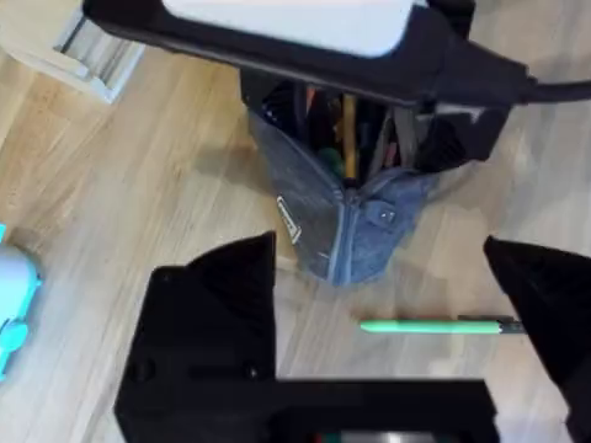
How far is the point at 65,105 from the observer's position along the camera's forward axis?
1.420 feet

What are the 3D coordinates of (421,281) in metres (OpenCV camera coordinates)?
(0.109, 0.052, 0.394)

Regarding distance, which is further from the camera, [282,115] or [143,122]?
[143,122]

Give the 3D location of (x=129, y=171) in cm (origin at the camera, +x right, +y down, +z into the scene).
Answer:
(-15.6, -4.7, 41.8)

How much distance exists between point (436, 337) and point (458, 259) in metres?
0.07

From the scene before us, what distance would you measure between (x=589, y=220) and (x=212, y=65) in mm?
372

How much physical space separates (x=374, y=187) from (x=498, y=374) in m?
0.20

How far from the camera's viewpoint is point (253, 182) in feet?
1.36

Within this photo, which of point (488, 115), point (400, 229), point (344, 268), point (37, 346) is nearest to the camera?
point (488, 115)

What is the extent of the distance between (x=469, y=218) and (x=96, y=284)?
0.34 metres

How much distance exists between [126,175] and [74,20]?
0.468ft

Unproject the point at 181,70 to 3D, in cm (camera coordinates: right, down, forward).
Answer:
(-11.2, -14.8, 43.7)

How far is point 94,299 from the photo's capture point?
0.40 meters

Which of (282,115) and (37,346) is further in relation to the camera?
(37,346)

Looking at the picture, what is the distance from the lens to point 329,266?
336 millimetres

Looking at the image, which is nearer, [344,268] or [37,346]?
[344,268]

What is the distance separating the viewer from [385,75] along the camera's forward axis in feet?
0.49

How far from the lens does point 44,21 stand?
0.39 metres

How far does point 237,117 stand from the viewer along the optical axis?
16.77 inches

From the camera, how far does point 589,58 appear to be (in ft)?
1.42

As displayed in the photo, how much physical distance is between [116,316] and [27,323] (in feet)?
0.27

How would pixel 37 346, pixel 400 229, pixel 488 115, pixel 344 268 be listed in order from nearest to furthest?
pixel 488 115 < pixel 344 268 < pixel 400 229 < pixel 37 346

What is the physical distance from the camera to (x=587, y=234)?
15.73 inches
